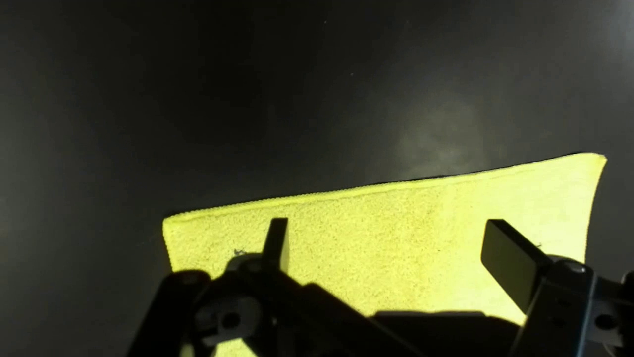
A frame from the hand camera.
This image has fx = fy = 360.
Of point 78,175 and point 493,249, the more distant from the viewpoint is point 78,175.
Of point 270,104 and point 582,27, the more distant from the viewpoint is point 582,27.
Of point 70,247 and point 599,280, the more distant from the viewpoint is point 70,247.
